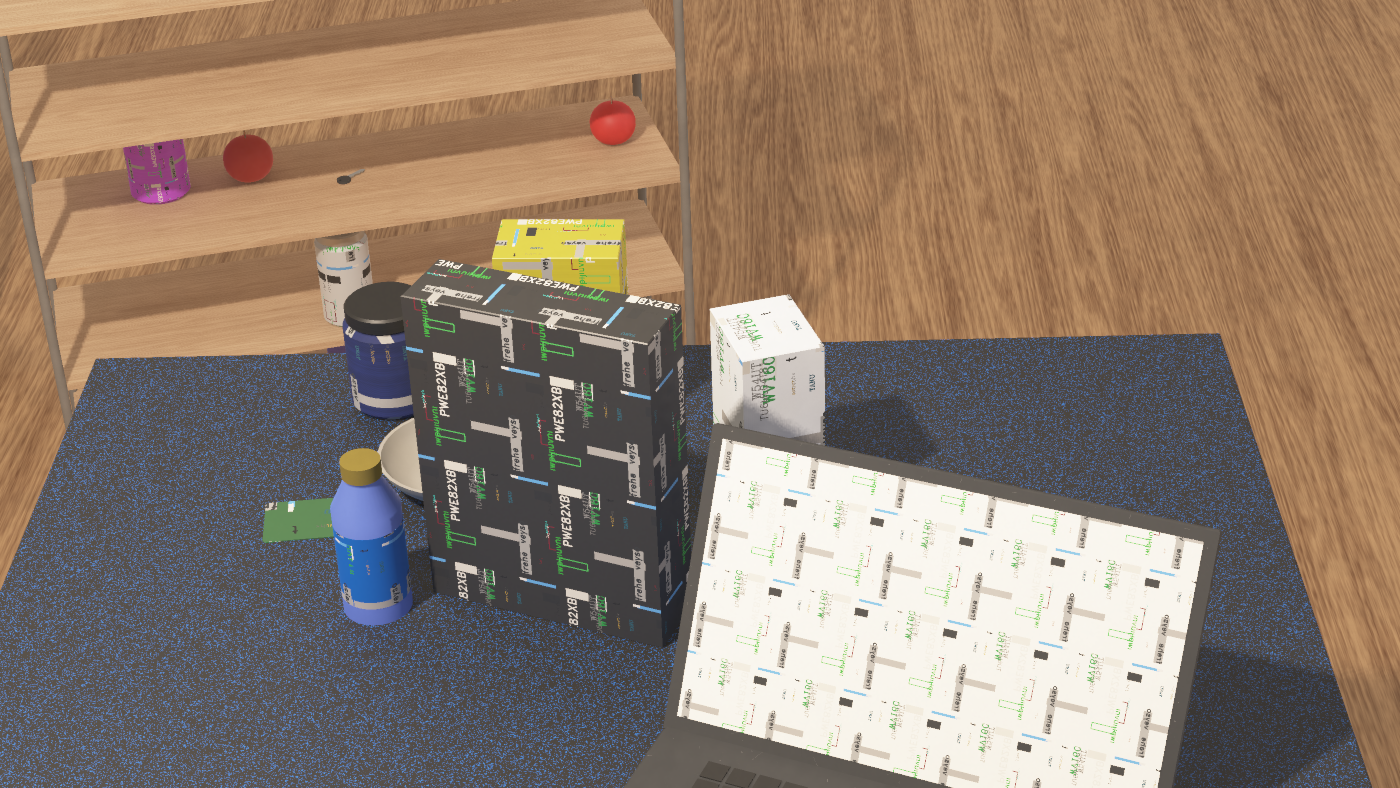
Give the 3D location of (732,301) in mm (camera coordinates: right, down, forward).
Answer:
(53, -150, 3938)

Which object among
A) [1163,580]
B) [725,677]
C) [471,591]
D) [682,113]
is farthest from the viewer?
[682,113]

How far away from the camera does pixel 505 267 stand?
1944mm

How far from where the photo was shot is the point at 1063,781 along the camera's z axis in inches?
62.67

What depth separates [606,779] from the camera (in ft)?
5.472

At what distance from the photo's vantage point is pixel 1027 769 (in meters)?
1.600

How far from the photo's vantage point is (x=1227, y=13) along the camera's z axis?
4.835 metres

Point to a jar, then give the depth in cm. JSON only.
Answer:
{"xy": [377, 351], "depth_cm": 201.8}

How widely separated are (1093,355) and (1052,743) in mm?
593

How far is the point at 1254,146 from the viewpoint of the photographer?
4.344m

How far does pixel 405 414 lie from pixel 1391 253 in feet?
7.902

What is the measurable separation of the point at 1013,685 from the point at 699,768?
0.734 ft

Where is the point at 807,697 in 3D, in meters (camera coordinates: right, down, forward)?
(0.073, 0.207, 1.655)

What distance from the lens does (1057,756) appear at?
5.225ft

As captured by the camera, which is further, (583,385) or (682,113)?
(682,113)

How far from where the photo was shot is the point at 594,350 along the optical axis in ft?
5.471

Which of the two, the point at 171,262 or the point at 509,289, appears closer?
the point at 509,289

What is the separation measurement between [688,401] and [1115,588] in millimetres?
583
